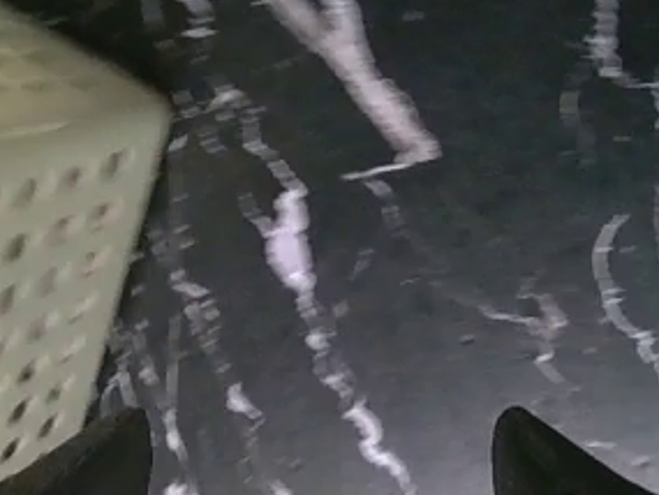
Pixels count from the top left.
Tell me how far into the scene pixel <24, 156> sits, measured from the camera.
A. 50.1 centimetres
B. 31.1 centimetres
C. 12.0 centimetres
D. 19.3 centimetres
D. 19.3 centimetres
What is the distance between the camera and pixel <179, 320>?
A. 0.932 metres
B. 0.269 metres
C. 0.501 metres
B. 0.269 metres
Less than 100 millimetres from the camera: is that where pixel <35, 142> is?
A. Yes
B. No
B. No
